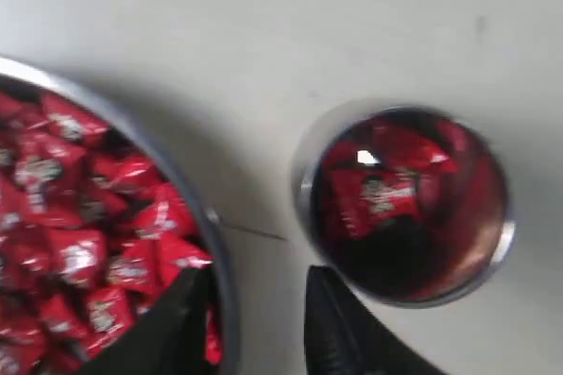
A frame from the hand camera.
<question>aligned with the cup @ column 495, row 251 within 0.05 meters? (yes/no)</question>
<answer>No</answer>
